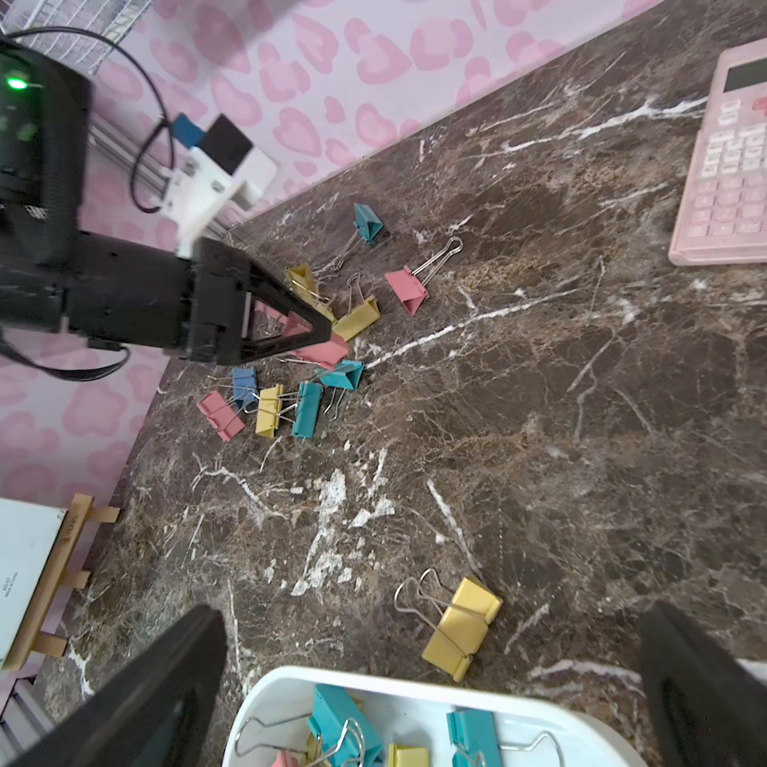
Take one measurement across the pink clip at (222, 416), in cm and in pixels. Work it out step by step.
Real size: about 5.2 cm
Edge pixels: (206, 396), (236, 434)
Size in the image = sqrt((236 - 206)^2 + (434 - 396)^2) = 48 px
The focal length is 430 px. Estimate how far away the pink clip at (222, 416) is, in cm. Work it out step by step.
Depth = focal length * real size / size in the image = 430 * 5.2 / 48 = 46.6 cm
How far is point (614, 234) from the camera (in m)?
0.319
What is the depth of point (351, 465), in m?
0.382
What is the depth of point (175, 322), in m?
0.250
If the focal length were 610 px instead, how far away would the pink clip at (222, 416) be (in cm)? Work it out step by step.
Depth = focal length * real size / size in the image = 610 * 5.2 / 48 = 66.1 cm
